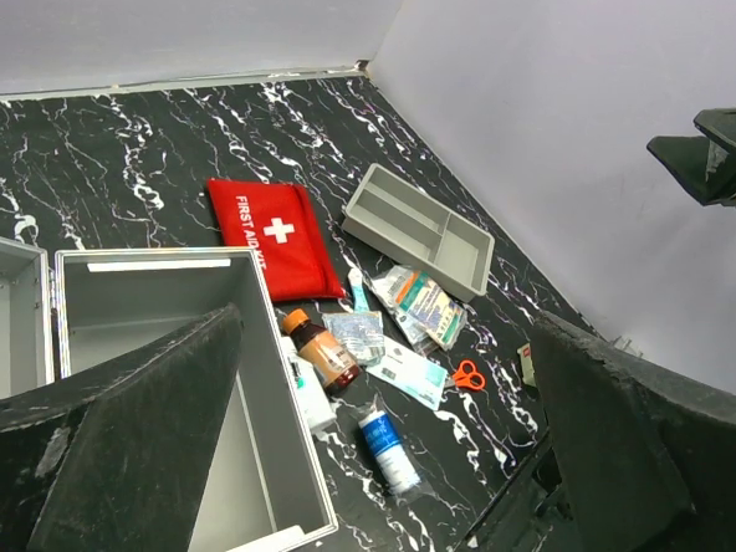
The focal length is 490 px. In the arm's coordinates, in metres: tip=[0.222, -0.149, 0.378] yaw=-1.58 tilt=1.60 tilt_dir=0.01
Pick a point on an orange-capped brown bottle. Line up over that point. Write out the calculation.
Orange-capped brown bottle: at (318, 347)
Going straight down, the gripper lands at: (170, 548)
Error right in the image ≈ 0.090 m
Error up in the image ≈ 0.190 m
Image right, in the arm's axes = (cos(yaw), sin(yaw)) = (cos(-1.58), sin(-1.58)) = (-0.009, -1.000)
Image up, in the arm's axes = (-sin(yaw), cos(yaw)) = (1.000, -0.009)
Move = error right × image right + error up × image up = 0.090 × (-0.009, -1.000) + 0.190 × (1.000, -0.009) = (0.189, -0.092) m
Target = tip + move = (0.222, -0.149) + (0.189, -0.092) = (0.411, -0.241) m
Distance to move = √(0.189² + (-0.092)²) = 0.210 m
Lined up to begin with (within 0.02 m)? 0.210 ≥ 0.02, so no
